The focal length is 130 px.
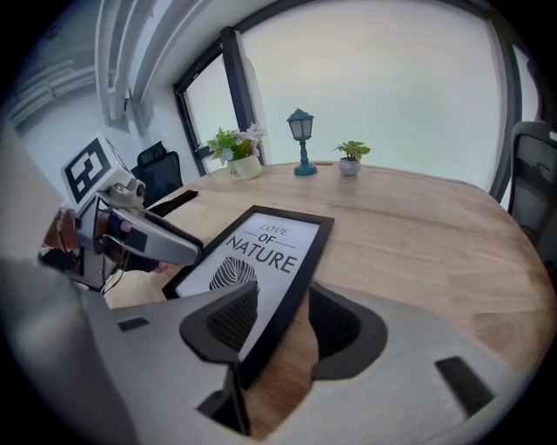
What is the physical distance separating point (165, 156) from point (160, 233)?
4.710 feet

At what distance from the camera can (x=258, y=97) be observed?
27.61 inches

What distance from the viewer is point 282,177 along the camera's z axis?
395 millimetres

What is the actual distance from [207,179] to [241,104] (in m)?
0.57

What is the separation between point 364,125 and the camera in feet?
1.76

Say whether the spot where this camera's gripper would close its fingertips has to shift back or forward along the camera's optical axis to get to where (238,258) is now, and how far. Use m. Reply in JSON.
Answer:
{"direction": "forward", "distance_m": 0.052}

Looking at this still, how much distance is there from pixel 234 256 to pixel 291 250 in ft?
0.24

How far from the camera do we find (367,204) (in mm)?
211

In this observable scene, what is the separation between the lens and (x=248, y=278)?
0.437 feet

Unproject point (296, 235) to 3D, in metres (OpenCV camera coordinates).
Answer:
(0.021, 0.022, 0.173)

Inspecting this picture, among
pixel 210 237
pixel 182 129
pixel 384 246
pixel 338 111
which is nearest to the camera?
pixel 384 246

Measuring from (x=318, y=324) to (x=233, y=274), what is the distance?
0.10 metres

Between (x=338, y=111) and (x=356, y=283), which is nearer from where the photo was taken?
(x=356, y=283)

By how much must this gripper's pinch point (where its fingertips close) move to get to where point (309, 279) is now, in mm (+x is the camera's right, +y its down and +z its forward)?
(35, 6, 14)

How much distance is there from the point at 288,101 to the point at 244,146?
1.900ft

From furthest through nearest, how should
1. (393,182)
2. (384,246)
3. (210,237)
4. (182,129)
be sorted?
(182,129), (393,182), (210,237), (384,246)

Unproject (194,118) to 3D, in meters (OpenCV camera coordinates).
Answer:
(-0.936, -1.096, 1.061)

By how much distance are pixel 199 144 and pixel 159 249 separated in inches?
65.41

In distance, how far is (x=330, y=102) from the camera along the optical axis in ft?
1.81

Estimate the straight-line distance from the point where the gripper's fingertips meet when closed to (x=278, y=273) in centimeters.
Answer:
2.7

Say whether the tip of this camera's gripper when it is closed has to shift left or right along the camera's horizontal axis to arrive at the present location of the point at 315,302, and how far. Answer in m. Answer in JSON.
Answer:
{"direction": "right", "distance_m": 0.036}

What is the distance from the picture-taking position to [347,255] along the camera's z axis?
0.14 m

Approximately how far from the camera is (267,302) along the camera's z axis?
109 millimetres

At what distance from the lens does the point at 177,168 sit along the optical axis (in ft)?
3.33

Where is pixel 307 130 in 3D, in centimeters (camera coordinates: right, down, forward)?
(7.2, -23.8, 31.0)

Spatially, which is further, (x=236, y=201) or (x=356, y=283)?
(x=236, y=201)
